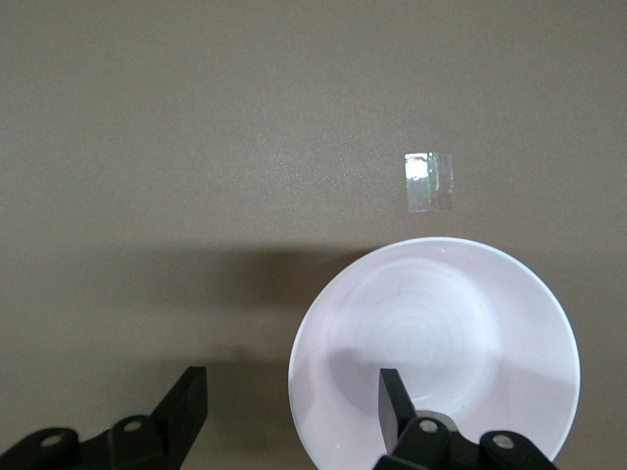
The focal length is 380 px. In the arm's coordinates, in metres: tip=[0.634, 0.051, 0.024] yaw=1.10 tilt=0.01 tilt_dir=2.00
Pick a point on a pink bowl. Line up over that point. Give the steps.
Pink bowl: pixel (441, 334)
Going straight down, the gripper lands at: (293, 378)
Offset right in the image ≈ 0.074 m
Offset up in the image ≈ 0.011 m
Image right, in the arm's axes = (cos(yaw), sin(yaw)) = (cos(1.10), sin(1.10)) = (0.454, 0.891)
Image up, in the arm's axes = (-sin(yaw), cos(yaw)) = (-0.891, 0.454)
Move = offset right × image right + offset up × image up = 0.074 × (0.454, 0.891) + 0.011 × (-0.891, 0.454) = (0.024, 0.071) m
Target = tip + move = (0.634, 0.051) + (0.024, 0.071) = (0.658, 0.122) m
Distance to move = √(0.024² + 0.071²) = 0.075 m
Already lined up (within 0.02 m)? 0.075 ≥ 0.02, so no
